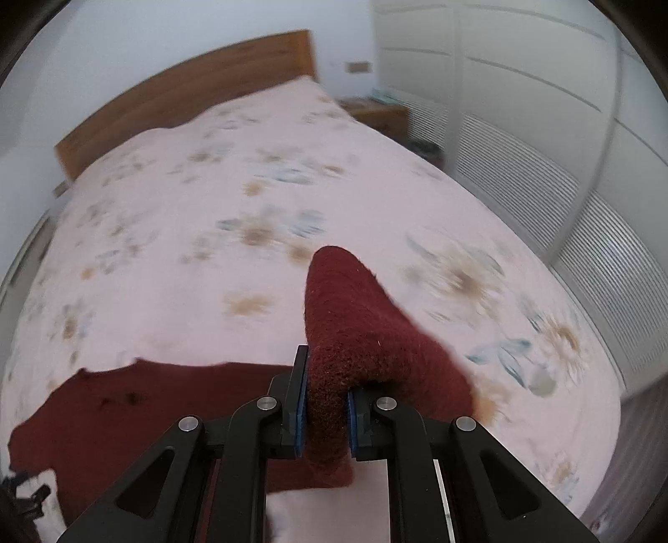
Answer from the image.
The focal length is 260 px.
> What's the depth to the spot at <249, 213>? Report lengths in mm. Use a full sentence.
The z-distance from the camera to the spot at <249, 213> is 520 mm.
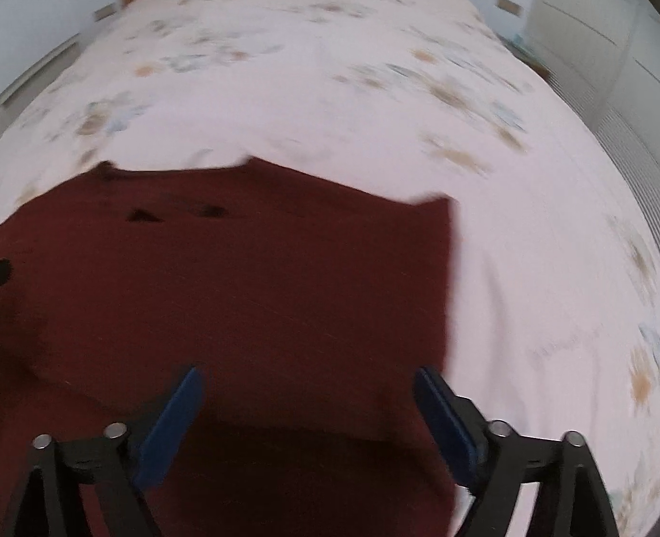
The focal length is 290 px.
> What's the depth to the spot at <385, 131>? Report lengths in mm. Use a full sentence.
The z-distance from the camera to the spot at <385, 131> is 286 mm.
